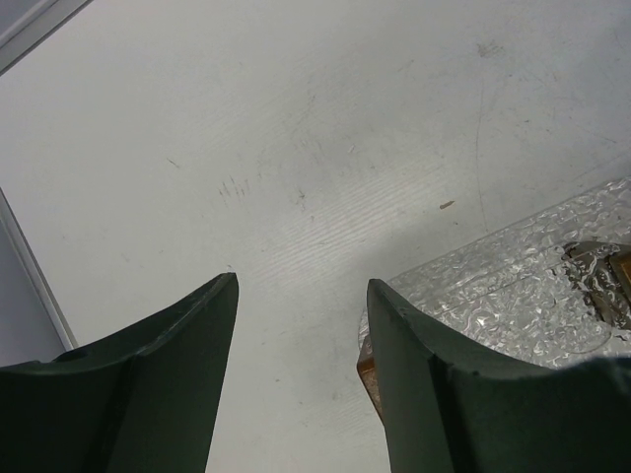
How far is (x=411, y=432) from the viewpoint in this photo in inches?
3.16

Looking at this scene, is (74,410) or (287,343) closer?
(74,410)

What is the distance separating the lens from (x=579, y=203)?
0.300m

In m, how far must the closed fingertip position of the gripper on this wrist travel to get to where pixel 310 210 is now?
0.203

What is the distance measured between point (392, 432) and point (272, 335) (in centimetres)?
26.8

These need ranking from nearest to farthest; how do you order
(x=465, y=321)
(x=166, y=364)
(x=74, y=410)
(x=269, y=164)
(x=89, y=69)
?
1. (x=74, y=410)
2. (x=166, y=364)
3. (x=465, y=321)
4. (x=269, y=164)
5. (x=89, y=69)

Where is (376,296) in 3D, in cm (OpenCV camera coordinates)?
(2.1, 1.8, 12.8)

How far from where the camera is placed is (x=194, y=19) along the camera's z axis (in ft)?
1.202

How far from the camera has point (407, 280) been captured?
33.0 centimetres

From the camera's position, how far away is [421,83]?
12.76 inches

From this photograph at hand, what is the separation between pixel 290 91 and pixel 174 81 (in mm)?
118

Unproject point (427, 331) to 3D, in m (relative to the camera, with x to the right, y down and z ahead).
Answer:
(0.027, 0.021, 0.091)

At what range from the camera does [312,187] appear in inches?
13.65

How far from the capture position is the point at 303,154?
347 mm

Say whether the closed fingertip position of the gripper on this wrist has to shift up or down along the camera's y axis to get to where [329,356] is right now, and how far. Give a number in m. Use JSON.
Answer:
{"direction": "down", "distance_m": 0.086}

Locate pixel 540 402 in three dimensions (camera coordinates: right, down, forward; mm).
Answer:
(24, 17, 40)

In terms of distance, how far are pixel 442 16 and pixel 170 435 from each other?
14.01 inches

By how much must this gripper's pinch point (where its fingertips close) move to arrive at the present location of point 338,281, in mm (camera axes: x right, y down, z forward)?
(27, 19, 195)

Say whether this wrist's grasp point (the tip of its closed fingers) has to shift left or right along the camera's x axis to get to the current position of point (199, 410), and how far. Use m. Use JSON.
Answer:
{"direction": "left", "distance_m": 0.026}

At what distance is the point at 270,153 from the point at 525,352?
0.901 feet

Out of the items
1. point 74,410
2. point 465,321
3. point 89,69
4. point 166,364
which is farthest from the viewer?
point 89,69

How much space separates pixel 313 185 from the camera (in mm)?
347

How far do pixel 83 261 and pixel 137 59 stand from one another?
0.699ft

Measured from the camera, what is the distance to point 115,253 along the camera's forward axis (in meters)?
0.393

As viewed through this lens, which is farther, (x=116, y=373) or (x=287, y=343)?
(x=287, y=343)

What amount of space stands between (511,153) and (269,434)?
0.327 metres

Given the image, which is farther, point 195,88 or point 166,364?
point 195,88
